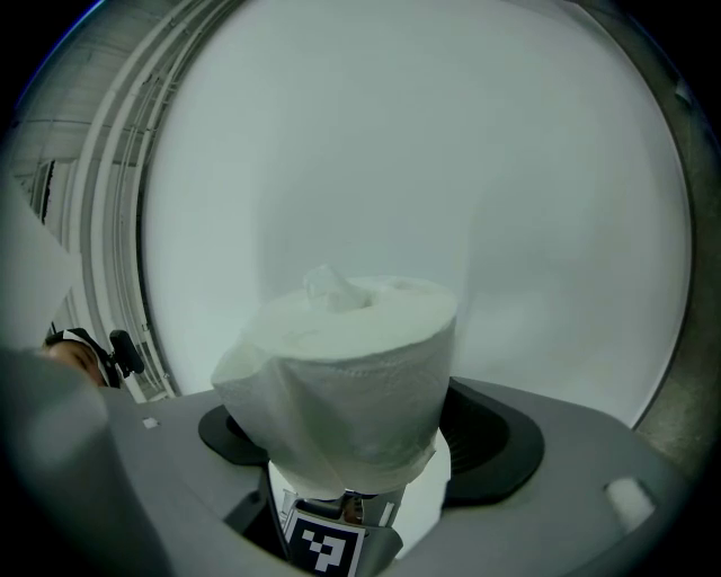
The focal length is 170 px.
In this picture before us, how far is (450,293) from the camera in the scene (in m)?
0.173

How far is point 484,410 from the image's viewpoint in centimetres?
5.5

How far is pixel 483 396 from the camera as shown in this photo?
0.205 feet

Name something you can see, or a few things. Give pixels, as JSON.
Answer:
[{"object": "full white toilet paper roll", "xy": [343, 373]}]
